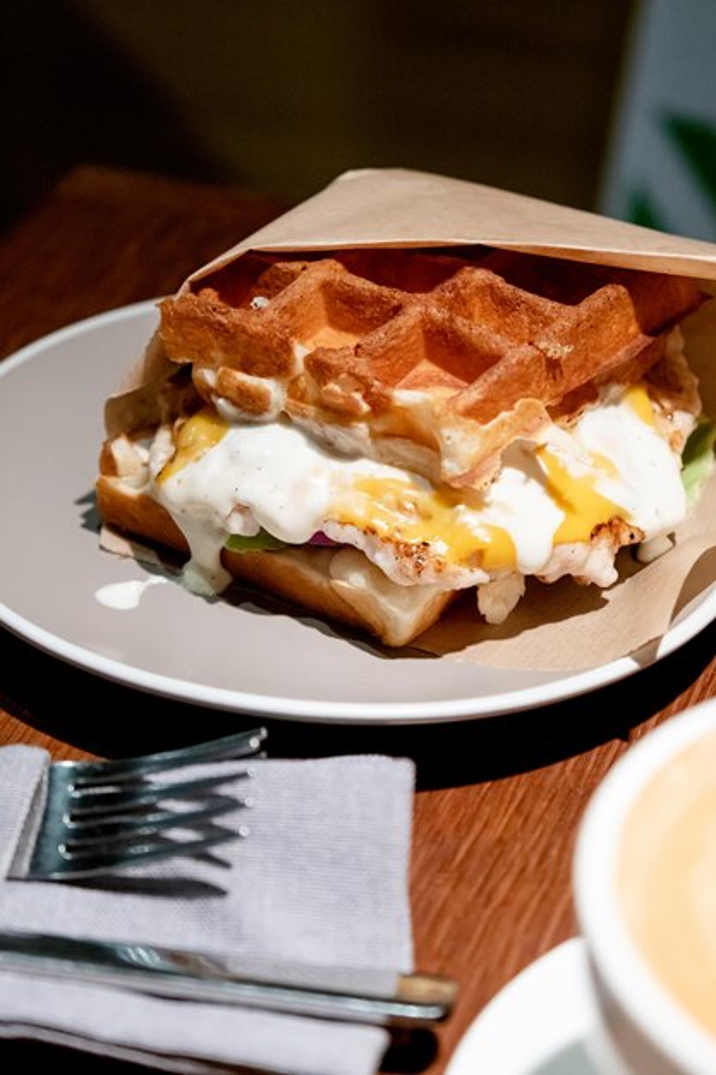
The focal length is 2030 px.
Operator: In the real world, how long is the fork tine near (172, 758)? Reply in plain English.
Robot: The span of the fork tine near (172, 758) along its longest direction is 43 mm.
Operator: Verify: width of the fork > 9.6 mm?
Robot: yep
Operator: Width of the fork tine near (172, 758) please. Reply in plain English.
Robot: The fork tine near (172, 758) has a width of 4 mm.
